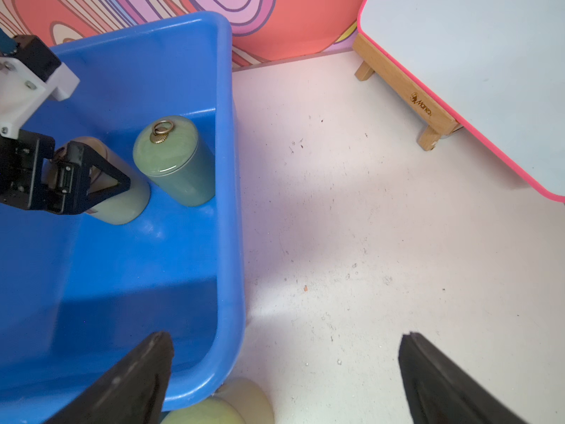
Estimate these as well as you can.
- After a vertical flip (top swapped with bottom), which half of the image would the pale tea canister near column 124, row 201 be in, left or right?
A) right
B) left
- B)
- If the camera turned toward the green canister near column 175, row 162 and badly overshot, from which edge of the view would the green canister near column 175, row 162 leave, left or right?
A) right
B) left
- A)
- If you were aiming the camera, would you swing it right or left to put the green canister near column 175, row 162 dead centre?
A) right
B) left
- B)
